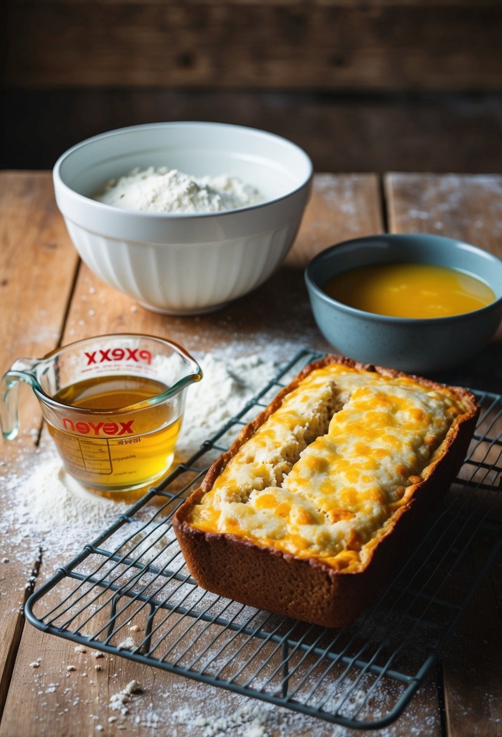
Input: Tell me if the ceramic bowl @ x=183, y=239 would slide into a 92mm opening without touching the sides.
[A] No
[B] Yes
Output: [A] No
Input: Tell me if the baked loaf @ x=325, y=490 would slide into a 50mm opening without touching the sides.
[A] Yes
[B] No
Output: [B] No
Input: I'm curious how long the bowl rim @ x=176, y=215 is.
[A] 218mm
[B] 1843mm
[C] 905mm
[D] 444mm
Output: [A] 218mm
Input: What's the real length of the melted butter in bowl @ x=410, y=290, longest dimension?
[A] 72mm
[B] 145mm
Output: [B] 145mm
